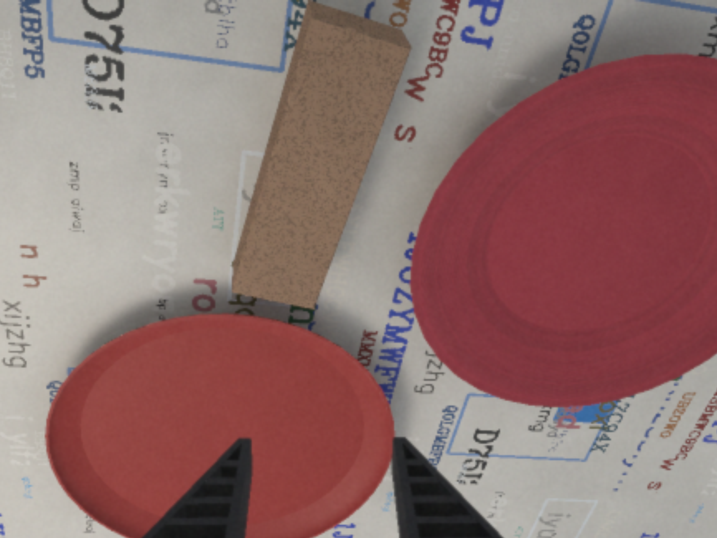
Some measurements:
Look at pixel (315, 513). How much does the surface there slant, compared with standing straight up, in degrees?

62 deg

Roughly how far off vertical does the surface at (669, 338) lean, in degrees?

66 deg

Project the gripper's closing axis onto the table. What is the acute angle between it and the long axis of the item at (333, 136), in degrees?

73 deg

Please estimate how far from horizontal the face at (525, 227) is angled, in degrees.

0 deg

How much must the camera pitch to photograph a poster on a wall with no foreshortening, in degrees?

56 deg

